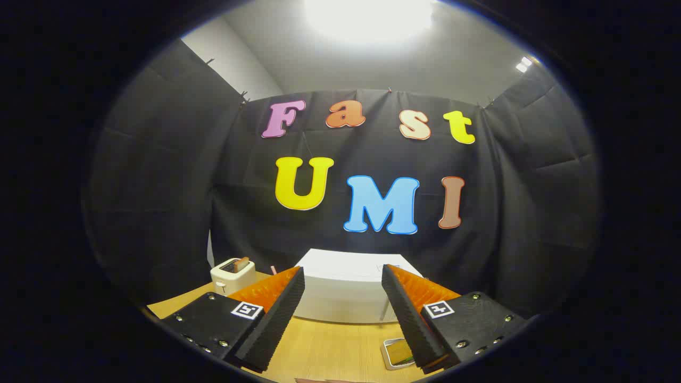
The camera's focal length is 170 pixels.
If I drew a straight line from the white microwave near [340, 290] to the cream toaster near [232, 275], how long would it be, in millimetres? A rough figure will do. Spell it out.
three hundred sixty-four millimetres
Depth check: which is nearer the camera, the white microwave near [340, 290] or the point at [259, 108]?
the white microwave near [340, 290]
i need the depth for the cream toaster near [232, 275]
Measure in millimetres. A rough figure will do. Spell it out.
four hundred forty-one millimetres
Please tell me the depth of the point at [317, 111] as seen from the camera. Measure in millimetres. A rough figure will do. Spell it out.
eight hundred seventy-eight millimetres
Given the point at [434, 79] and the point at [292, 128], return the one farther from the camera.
the point at [434, 79]
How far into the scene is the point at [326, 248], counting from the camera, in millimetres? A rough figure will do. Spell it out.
seven hundred ninety-seven millimetres
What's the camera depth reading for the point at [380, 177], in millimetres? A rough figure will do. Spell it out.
eight hundred one millimetres
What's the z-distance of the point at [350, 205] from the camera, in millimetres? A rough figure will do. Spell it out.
eight hundred four millimetres
